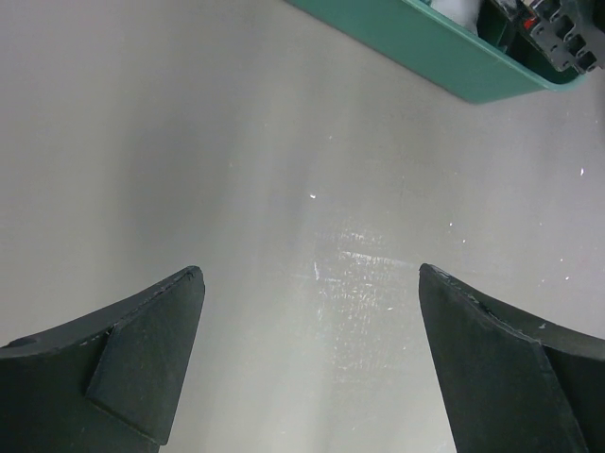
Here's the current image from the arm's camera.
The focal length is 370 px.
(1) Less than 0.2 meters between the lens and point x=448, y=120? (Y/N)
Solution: N
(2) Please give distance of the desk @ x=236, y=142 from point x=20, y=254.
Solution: 16.7 centimeters
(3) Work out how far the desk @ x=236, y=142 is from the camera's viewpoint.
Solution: 27.8 centimeters
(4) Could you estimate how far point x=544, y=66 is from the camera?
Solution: 26.8 centimeters
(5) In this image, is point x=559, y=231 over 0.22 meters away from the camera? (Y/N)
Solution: Y
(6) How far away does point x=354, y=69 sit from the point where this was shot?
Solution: 29.6 centimeters
